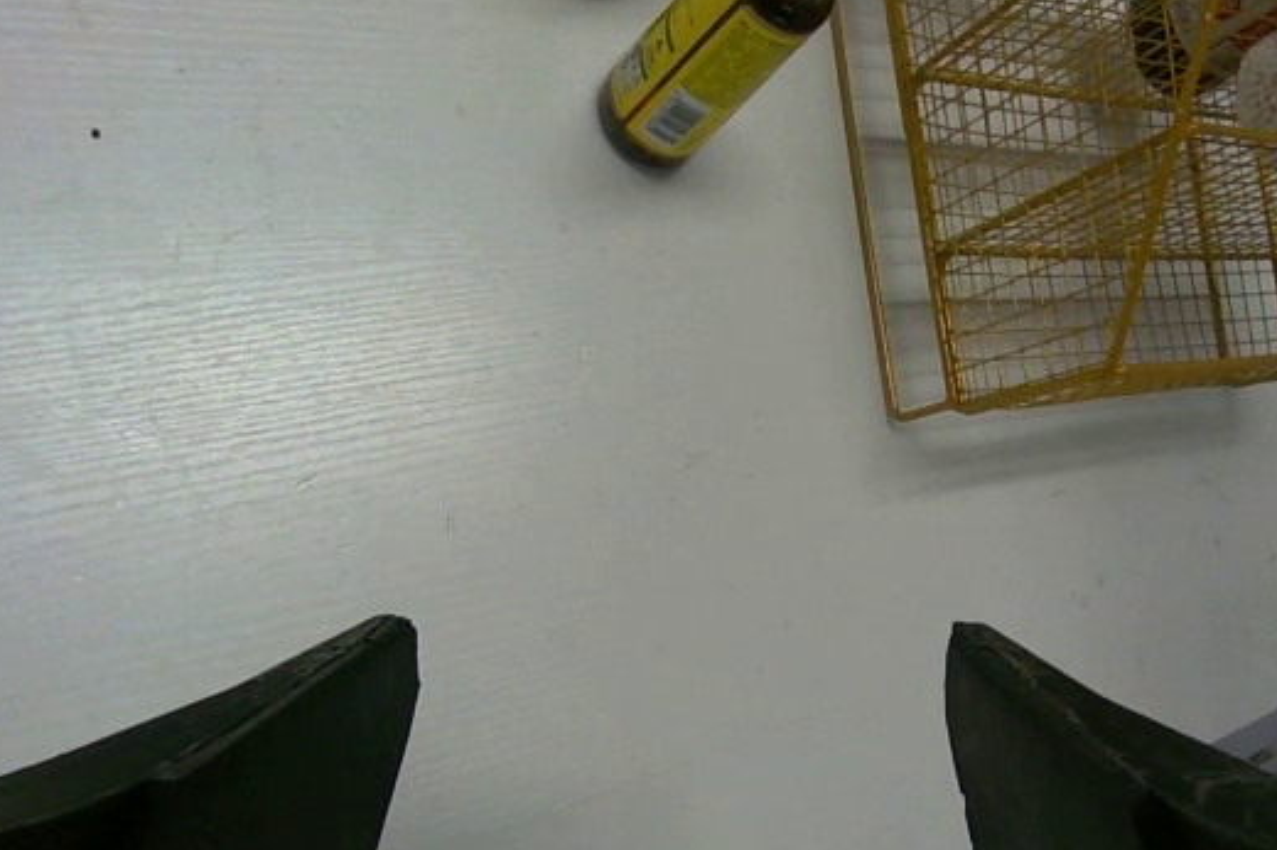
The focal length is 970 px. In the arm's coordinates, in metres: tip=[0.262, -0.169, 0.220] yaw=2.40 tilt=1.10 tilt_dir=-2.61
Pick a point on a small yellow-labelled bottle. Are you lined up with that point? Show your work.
Small yellow-labelled bottle: pixel (747, 11)
Where the gripper would land if it went straight down: (394, 649)
Offset right in the picture ≈ 0.072 m
Offset up in the picture ≈ 0.192 m
Picture right, in the arm's axes = (cos(yaw), sin(yaw)) = (cos(2.40), sin(2.40)) = (-0.737, 0.675)
Picture up, in the arm's axes = (-sin(yaw), cos(yaw)) = (-0.675, -0.737)
Move = offset right × picture right + offset up × picture up = 0.072 × (-0.737, 0.675) + 0.192 × (-0.675, -0.737) = (-0.183, -0.093) m
Goal = tip + move = (0.262, -0.169) + (-0.183, -0.093) = (0.079, -0.262) m
Length of the move = √((-0.183)² + (-0.093)²) = 0.205 m
Lined up (within 0.02 m)? 0.205 ≥ 0.02, so no
